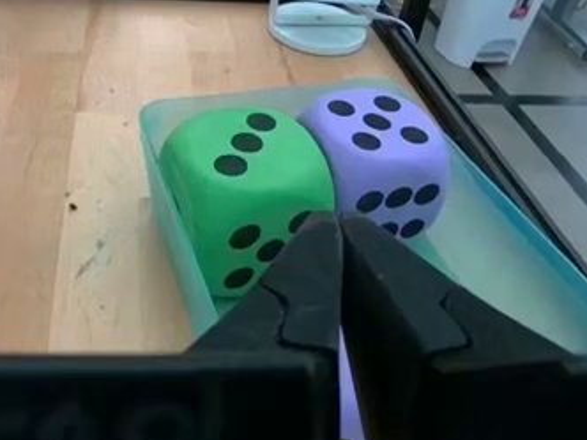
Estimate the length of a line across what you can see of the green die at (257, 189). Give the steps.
Real span ≈ 8.1 cm
Opposite edges: (183, 219), (326, 162)
Span in the image = √((326 - 183)² + (219 - 162)²) = 154 px
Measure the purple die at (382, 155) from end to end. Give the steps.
Real span ≈ 9.7 cm
Opposite edges: (353, 89), (417, 232)
Span in the image = √((417 - 353)² + (232 - 89)²) = 157 px
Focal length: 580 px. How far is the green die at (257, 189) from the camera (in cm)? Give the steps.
Distance from the camera = focal length × real span / span in the image = 580 × 8.1 / 154 = 30.5 cm
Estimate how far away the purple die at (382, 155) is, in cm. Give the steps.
Distance from the camera = focal length × real span / span in the image = 580 × 9.7 / 157 = 35.8 cm
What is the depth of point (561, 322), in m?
0.341
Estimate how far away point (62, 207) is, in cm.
36.6
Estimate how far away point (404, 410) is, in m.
0.066
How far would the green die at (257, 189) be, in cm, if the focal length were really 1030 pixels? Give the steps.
Distance from the camera = focal length × real span / span in the image = 1030 × 8.1 / 154 = 54.2 cm
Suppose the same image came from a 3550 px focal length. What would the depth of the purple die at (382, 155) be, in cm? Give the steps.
Distance from the camera = focal length × real span / span in the image = 3550 × 9.7 / 157 = 219.3 cm
